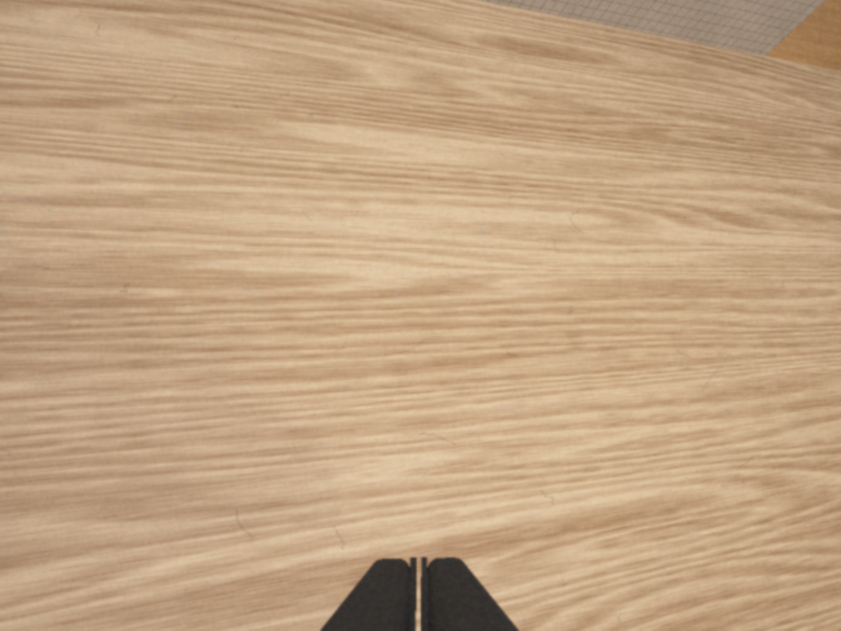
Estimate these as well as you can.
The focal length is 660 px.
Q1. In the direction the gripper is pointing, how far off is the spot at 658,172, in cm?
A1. around 14 cm

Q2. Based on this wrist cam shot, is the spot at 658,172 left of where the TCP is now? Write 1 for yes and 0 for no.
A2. 0

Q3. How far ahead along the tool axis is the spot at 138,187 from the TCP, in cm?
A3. around 6 cm

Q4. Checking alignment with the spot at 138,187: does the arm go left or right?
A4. left

